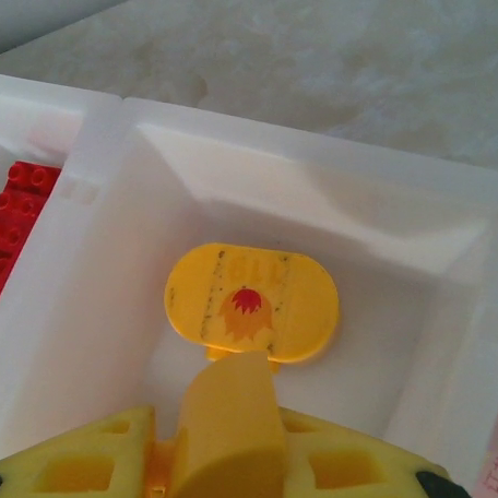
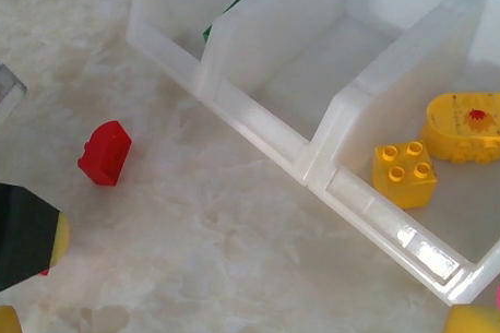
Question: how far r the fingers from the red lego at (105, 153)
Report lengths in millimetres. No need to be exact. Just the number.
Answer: 282

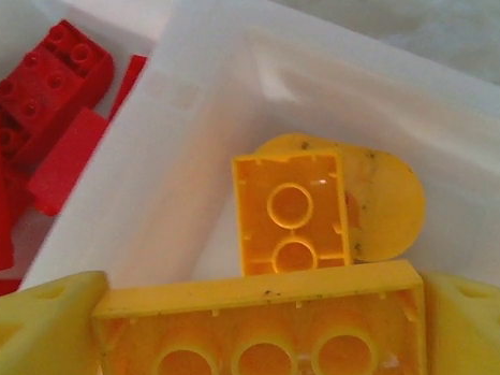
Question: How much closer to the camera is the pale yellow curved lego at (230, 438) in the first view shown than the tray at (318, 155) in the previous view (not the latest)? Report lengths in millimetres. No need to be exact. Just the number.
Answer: 223

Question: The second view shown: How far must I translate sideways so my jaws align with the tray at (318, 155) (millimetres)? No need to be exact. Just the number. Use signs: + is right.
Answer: +59

